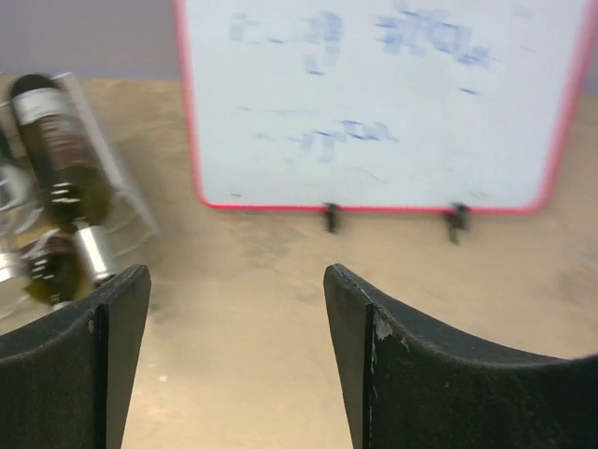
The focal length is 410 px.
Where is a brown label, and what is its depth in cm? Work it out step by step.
Position in the image: (69, 149)
Edges: (48, 149), (84, 136)
Apparent span = sqrt((84 - 48)**2 + (149 - 136)**2) = 38 px
Actual span ~ 4.0 cm
Distance = focal length * actual span / apparent span = 410 * 4.0 / 38 = 43.2 cm
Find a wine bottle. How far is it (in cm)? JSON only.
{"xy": [53, 262], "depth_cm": 48.6}
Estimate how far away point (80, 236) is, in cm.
39.8
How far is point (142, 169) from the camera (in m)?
0.619
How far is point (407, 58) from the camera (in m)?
0.431
